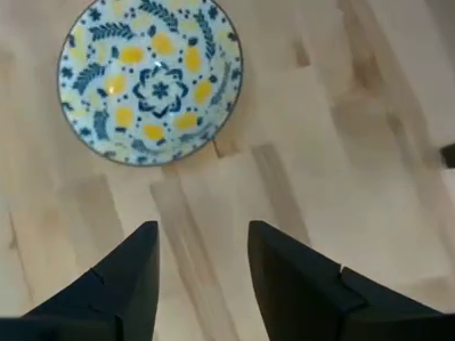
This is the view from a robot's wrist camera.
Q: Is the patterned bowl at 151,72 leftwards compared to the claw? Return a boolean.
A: True
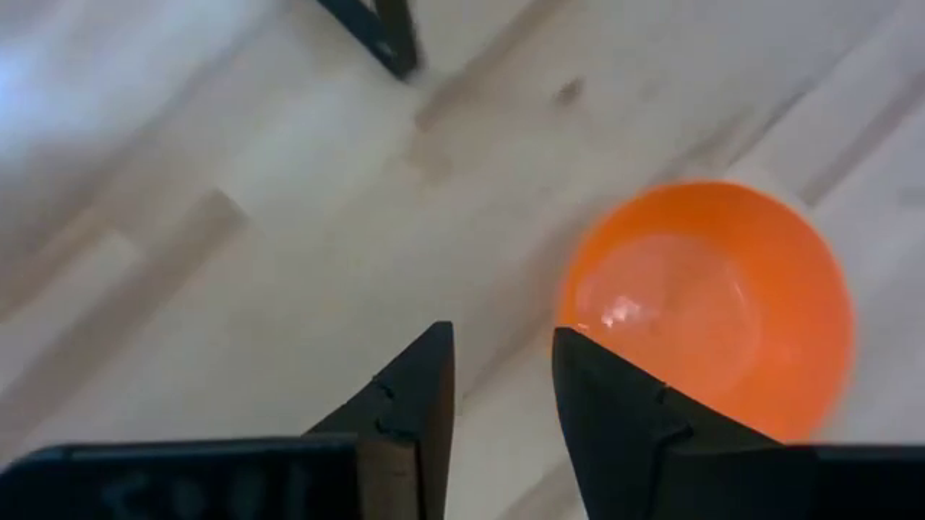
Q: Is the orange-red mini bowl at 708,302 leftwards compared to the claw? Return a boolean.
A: False
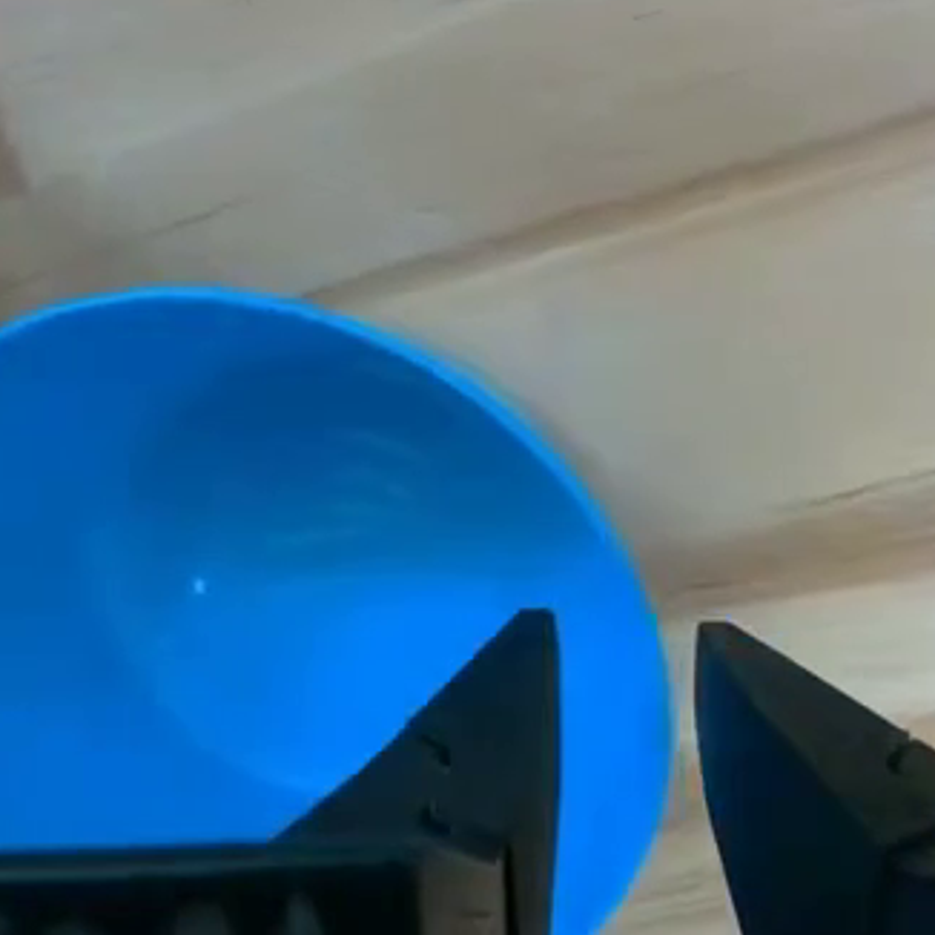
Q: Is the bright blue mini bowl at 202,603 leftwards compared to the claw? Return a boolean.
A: True
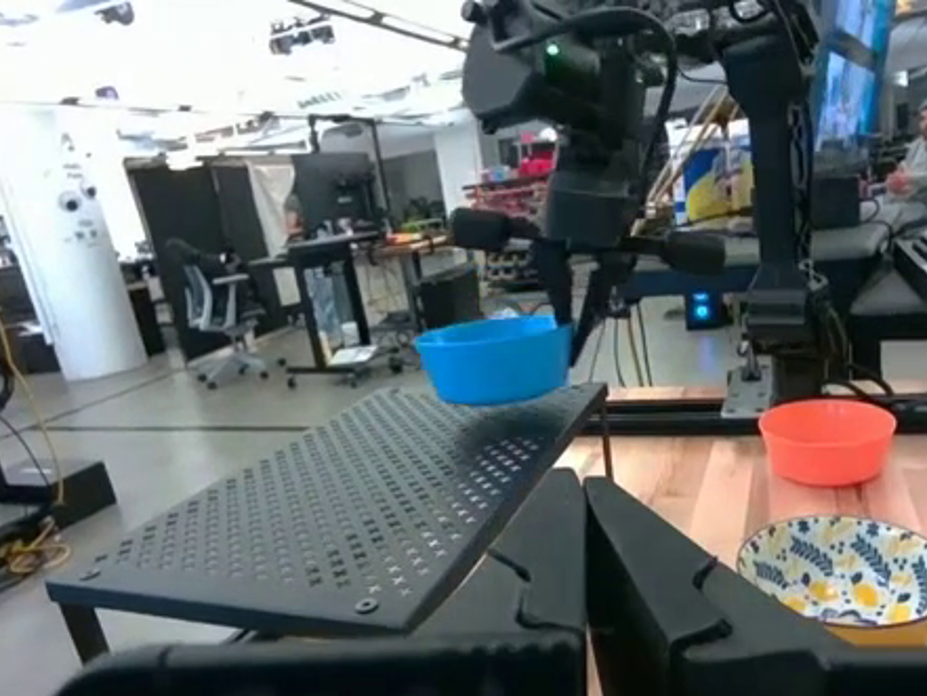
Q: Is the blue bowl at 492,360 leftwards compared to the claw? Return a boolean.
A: True
